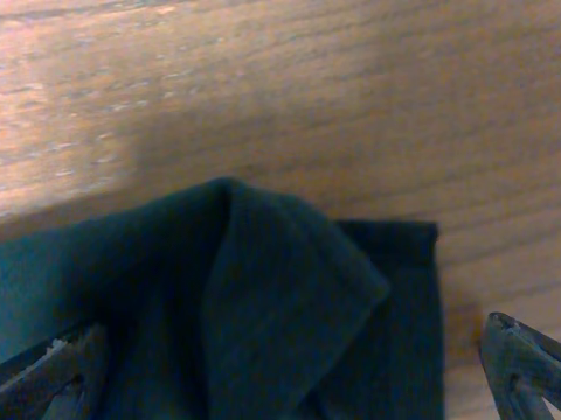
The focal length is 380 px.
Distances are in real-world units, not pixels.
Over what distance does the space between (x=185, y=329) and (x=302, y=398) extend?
0.034 m

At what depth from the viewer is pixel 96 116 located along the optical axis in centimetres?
10.0

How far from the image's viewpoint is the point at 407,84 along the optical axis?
9.4cm

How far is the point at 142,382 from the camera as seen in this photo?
95 mm

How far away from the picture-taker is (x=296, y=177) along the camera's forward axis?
97 mm

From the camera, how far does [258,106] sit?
9.7 centimetres

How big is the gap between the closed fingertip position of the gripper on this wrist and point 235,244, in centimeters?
2.9

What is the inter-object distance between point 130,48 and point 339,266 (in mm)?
78

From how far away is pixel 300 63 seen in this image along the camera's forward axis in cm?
9.6

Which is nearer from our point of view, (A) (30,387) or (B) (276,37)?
(A) (30,387)

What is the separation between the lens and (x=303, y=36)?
0.315ft

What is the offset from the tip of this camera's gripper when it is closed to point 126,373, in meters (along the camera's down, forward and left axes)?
(0.007, 0.000, 0.041)

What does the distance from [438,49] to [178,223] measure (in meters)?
0.079

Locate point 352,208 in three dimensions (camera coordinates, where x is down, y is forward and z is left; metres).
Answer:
(0.000, 0.096, -0.018)

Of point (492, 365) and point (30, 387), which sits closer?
point (30, 387)

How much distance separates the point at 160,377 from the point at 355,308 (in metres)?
0.051

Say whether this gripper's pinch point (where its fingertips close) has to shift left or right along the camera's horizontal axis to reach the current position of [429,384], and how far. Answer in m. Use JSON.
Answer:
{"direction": "right", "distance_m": 0.034}

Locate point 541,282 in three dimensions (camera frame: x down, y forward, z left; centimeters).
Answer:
(1.8, 9.3, -6.6)

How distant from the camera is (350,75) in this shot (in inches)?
3.75

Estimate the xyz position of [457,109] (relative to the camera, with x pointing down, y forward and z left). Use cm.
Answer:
(-2.5, 9.4, -4.5)

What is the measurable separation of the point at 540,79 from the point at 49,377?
5.09 inches

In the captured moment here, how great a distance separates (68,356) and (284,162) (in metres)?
0.065

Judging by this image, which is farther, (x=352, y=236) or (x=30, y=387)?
(x=352, y=236)

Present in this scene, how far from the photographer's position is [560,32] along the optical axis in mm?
92
